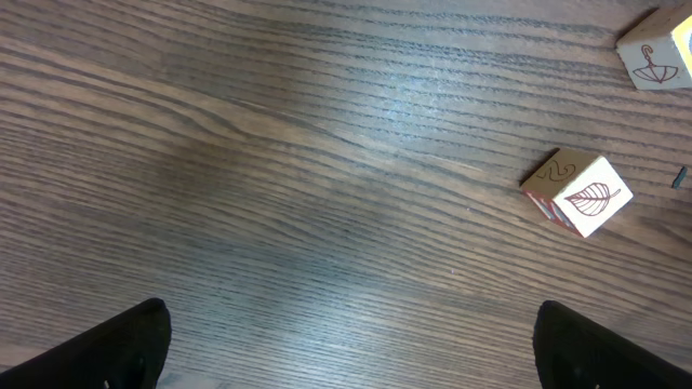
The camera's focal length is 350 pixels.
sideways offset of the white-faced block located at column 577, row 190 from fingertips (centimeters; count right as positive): 10.9
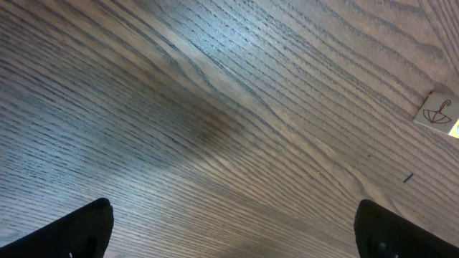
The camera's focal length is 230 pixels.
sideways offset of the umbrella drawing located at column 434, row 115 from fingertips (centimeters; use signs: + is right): 17.9
